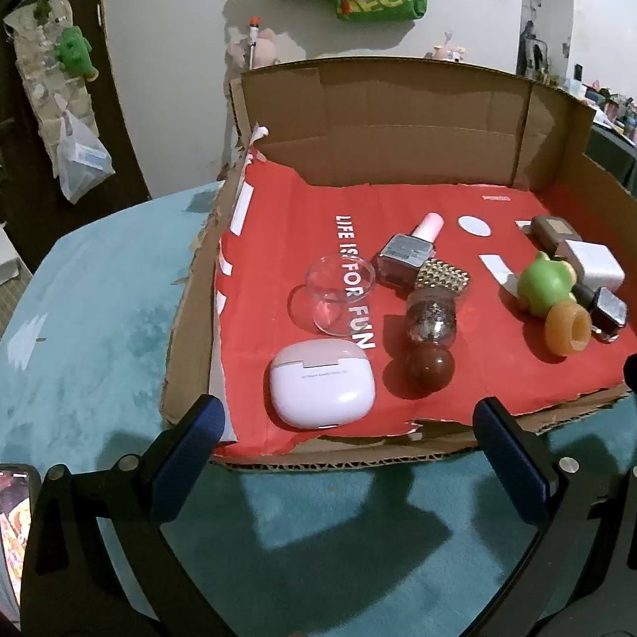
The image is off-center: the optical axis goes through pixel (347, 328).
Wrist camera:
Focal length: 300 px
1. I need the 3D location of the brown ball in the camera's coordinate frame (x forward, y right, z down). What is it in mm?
143, 41, 28
